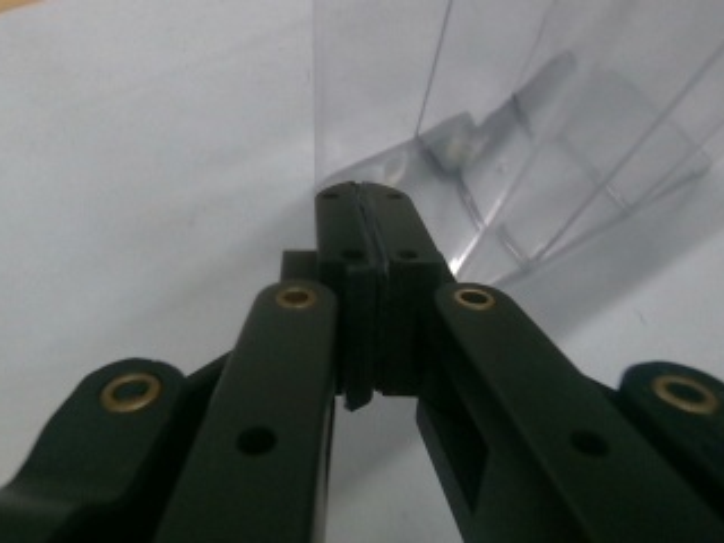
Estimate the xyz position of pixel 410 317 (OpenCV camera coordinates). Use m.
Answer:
(0.009, 0.008, 0.090)

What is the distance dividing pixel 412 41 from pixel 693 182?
11.2 cm

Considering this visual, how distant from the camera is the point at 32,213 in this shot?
0.14 metres

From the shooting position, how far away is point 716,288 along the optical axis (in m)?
0.15

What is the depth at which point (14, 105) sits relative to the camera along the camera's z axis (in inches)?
6.31

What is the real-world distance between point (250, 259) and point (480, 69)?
0.389 ft

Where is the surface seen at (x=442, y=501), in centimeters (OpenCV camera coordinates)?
(1.9, 5.4, 11.7)

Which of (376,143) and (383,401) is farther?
(376,143)

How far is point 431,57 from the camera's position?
7.59 inches

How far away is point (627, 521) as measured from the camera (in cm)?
4.7

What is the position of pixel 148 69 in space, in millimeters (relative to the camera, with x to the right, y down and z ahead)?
(-79, -75, 175)

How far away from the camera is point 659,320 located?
0.15 metres

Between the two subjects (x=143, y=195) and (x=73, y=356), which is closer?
(x=73, y=356)

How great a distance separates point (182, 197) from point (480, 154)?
101mm

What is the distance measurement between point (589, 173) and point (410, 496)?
0.12 meters

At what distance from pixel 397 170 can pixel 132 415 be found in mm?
127

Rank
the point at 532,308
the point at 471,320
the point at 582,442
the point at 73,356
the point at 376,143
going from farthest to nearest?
the point at 376,143 > the point at 532,308 > the point at 73,356 > the point at 471,320 > the point at 582,442

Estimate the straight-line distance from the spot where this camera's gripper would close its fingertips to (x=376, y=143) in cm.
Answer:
7.3

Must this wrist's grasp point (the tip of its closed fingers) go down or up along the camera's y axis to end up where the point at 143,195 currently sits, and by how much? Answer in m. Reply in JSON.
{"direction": "up", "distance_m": 0.019}

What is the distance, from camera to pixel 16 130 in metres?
0.16

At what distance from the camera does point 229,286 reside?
137 millimetres

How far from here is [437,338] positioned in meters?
0.08

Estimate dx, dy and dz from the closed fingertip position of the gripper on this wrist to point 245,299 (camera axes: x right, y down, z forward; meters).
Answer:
(-0.029, 0.013, 0.028)

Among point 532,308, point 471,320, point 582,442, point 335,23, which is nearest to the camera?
point 582,442

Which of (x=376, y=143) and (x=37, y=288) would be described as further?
(x=376, y=143)

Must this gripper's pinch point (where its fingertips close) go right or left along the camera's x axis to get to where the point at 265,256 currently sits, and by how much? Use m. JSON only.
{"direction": "left", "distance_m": 0.025}

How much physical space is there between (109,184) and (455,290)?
0.12 meters
